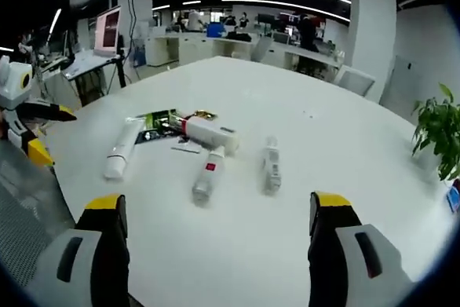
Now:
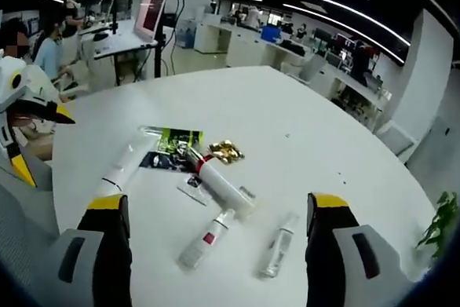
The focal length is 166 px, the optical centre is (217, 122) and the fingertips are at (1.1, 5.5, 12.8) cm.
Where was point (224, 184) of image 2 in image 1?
[208, 129]
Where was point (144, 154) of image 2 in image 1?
[136, 134]
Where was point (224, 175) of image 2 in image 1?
[205, 124]
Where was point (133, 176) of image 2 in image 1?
[133, 151]
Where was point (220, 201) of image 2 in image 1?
[209, 146]
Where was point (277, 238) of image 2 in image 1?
[266, 156]
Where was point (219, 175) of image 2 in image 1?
[202, 126]
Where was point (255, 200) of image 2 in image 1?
[236, 133]
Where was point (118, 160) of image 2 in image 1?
[117, 142]
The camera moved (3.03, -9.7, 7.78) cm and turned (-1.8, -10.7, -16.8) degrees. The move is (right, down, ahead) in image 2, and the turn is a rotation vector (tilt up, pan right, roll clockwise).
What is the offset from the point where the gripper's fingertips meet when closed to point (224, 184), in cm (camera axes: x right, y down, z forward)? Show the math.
Match in image 1: (208, 129)
Lens distortion: small
Corrected for the turn = (208, 129) rotated by (1.8, 10.7, 16.8) degrees = (238, 125)
Shift in y = 125 - 184 = -59 px
Pixels from centre = 125 - 122 = 3 px
Depth = (focal length * move down - pixels from centre * move ahead) / shift = (166 * (-9.7) - 3 * 7.78) / (-59) = (-1610.2 - 23.34) / (-59) = -1633.54 / (-59) = 27.7 cm
Right of the camera ≈ 1.3 cm
Down from the camera ≈ 10.7 cm
Offset = (right, down, depth) - fingertips = (1.3, 10.7, 27.7) - (1.1, 5.5, 12.8) = (0.2, 5.2, 14.9) cm
If I closed now, would that point be between the fingertips? no
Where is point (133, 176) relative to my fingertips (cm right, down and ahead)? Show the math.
Match in image 1: (133, 151)
Lens distortion: too large to triangulate
Depth ≈ 27.7 cm
Right of the camera ≈ -16.0 cm
Down from the camera ≈ 10.3 cm
Offset = (right, down, depth) - fingertips = (-16.0, 10.3, 27.7) - (1.1, 5.5, 12.8) = (-17.1, 4.8, 14.9) cm
If I closed now, would that point be between the fingertips? no
